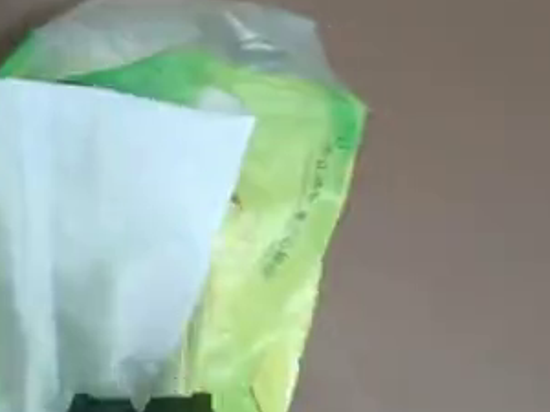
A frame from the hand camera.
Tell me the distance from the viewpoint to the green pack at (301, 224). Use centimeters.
18.4 centimeters
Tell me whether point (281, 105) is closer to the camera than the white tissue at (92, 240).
No
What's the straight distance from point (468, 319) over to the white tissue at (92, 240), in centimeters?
19.6 centimeters
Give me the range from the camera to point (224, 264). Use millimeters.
177 millimeters
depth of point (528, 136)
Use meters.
0.275 meters
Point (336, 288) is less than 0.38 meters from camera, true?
Yes
